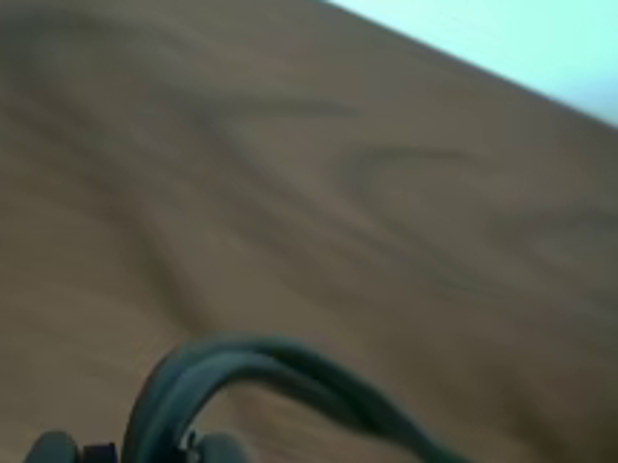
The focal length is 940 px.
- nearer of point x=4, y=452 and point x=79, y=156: point x=4, y=452
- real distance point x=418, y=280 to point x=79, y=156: 20.0 cm
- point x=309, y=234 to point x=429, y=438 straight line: 12.0 cm
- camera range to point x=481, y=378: 53.4 cm
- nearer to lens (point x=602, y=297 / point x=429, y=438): point x=429, y=438
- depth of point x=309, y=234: 50.1 cm
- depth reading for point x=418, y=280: 53.1 cm
